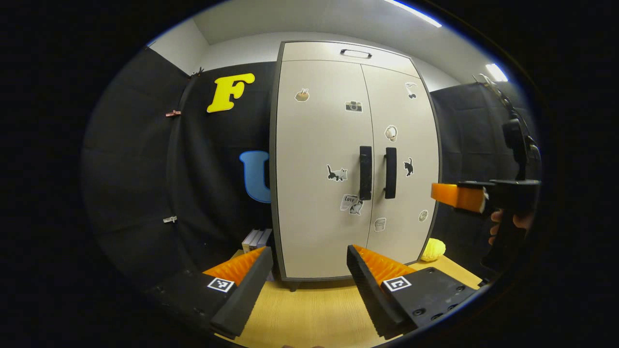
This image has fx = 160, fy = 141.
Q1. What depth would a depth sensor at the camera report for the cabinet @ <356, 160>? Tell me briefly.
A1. The cabinet @ <356, 160> appears at a camera distance of 0.384 m.

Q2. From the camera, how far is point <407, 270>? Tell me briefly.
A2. Point <407, 270> has a depth from the camera of 0.076 m.

